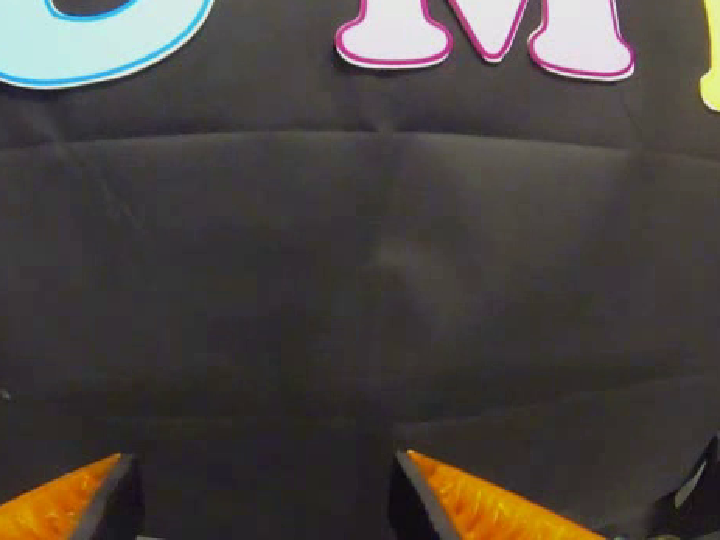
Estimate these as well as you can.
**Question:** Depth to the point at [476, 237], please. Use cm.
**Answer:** Approximately 56.0 centimetres

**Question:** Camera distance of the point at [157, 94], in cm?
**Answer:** Approximately 43.6 centimetres

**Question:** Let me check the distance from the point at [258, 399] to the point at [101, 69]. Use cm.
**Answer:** Approximately 46.2 centimetres

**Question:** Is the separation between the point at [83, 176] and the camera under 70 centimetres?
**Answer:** Yes

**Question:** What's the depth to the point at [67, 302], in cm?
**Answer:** Approximately 49.7 centimetres

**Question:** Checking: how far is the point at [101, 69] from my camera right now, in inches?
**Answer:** Approximately 16.2 inches

